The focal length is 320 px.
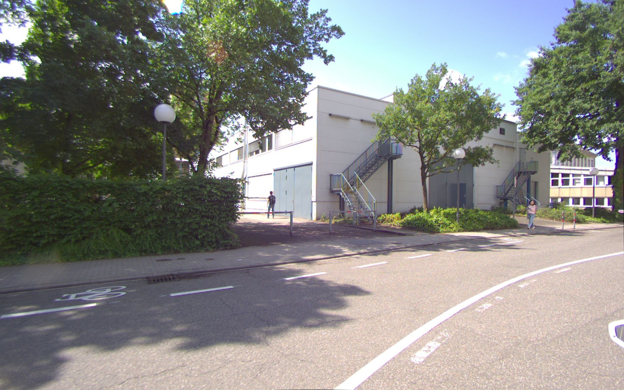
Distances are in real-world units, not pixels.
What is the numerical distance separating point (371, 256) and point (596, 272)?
4.71 m

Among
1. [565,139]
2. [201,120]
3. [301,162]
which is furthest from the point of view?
[565,139]

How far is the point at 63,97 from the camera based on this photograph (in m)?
8.80

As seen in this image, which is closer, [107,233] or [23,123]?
[107,233]

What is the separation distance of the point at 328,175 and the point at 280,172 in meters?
5.19

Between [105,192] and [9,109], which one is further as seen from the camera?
[9,109]

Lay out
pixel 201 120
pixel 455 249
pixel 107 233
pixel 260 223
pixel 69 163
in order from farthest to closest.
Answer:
pixel 260 223, pixel 201 120, pixel 69 163, pixel 455 249, pixel 107 233

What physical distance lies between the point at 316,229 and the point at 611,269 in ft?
30.3

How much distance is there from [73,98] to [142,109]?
1945 mm

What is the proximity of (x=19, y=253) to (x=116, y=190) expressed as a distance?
2.25 m

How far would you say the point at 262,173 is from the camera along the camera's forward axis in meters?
26.7

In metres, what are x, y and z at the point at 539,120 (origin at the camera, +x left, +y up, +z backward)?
(-17.47, 5.73, -24.83)

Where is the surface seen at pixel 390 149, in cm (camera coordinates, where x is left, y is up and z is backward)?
(-535, 323, -2250)

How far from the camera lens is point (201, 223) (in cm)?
883

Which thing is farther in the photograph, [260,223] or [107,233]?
[260,223]

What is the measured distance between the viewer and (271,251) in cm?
861

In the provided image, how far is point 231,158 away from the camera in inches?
1356

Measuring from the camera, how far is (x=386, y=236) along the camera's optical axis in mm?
12115

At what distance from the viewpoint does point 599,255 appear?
851 cm

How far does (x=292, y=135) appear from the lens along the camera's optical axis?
22.1 m

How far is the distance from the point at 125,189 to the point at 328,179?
1306 cm

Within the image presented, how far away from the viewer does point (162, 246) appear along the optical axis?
8.48 m

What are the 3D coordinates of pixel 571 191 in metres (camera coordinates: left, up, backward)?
(-34.38, 0.70, -42.74)
